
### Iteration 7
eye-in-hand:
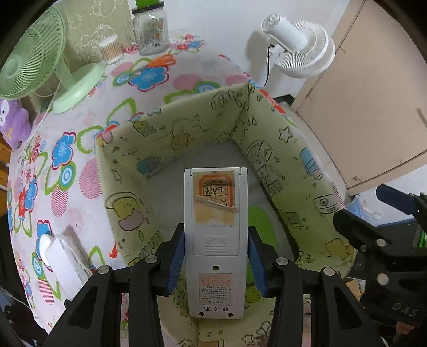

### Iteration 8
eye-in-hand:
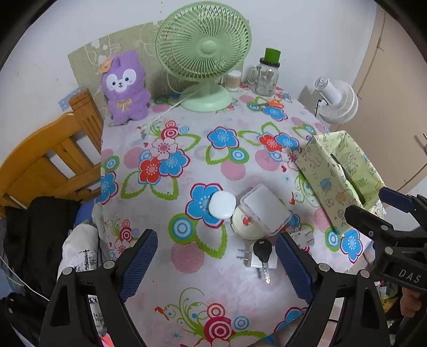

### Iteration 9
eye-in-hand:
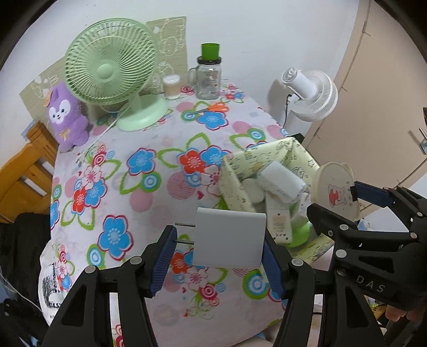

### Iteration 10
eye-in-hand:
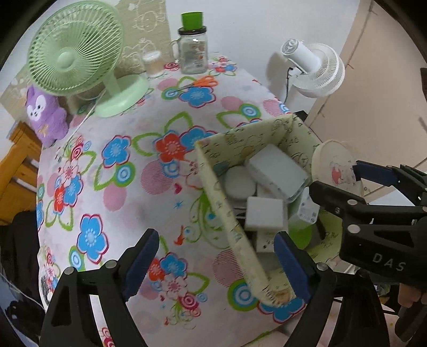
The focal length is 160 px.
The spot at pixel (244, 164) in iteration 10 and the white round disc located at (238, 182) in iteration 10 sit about 3.8 cm from each other.
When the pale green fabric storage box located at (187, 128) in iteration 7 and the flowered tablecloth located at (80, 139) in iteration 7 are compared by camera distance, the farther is the flowered tablecloth.
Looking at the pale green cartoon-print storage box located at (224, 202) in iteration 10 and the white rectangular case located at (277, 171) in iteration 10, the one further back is the white rectangular case.
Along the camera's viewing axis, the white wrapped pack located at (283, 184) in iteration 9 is 26.2 cm out.
